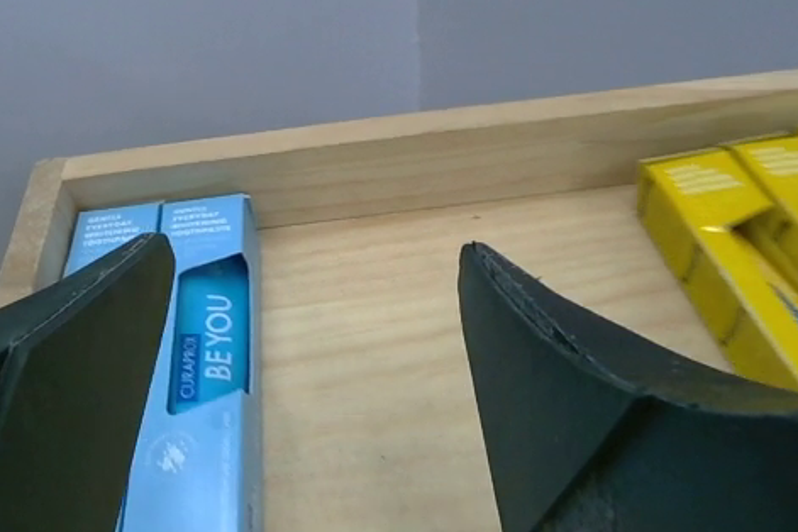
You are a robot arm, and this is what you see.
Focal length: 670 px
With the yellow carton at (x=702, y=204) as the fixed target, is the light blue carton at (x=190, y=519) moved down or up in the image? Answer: up
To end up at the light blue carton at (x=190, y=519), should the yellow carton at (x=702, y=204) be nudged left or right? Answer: left
